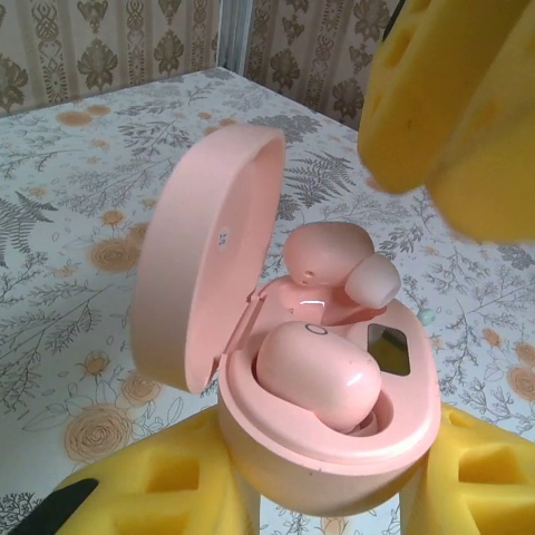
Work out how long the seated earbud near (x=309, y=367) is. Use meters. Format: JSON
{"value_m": 0.020}

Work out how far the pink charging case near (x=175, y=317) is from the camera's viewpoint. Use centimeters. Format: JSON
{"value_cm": 6.1}

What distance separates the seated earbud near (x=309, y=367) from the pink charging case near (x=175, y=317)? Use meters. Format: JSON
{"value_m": 0.021}

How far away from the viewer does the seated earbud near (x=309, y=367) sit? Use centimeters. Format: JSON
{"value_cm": 6.7}

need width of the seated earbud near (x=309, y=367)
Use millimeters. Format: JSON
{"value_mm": 13}

